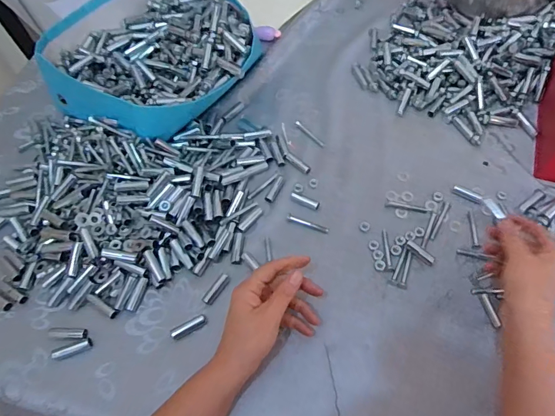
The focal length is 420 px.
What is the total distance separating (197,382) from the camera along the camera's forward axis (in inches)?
15.75

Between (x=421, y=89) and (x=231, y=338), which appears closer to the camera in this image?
(x=231, y=338)

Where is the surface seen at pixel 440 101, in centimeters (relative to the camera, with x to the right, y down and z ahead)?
(24.5, -16.0, 61.8)

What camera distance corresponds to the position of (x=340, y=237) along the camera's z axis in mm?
526

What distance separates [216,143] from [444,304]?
37.0cm

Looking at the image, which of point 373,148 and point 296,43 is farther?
point 296,43

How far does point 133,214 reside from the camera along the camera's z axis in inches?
20.53

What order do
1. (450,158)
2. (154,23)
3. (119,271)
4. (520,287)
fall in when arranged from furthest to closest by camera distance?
1. (154,23)
2. (450,158)
3. (119,271)
4. (520,287)

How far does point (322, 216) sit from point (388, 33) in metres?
0.371

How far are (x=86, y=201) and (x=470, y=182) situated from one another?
494 millimetres

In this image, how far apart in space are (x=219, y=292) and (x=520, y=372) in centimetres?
31.9

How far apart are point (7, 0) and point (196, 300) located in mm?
1174

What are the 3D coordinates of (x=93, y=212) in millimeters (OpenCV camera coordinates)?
(-222, 5, 526)

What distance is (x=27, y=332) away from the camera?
49.0 centimetres

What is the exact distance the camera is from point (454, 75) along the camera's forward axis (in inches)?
24.83

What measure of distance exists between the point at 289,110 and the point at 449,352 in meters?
0.400

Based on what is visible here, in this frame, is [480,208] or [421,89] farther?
[421,89]

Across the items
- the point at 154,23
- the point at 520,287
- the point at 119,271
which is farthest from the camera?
the point at 154,23

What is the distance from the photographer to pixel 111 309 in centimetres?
50.2

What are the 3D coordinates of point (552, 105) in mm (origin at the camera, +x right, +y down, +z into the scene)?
(413, -154, 609)

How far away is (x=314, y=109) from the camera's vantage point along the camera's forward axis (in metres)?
0.641

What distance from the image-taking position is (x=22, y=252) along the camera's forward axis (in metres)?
0.526

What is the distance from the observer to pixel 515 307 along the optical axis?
1.283ft
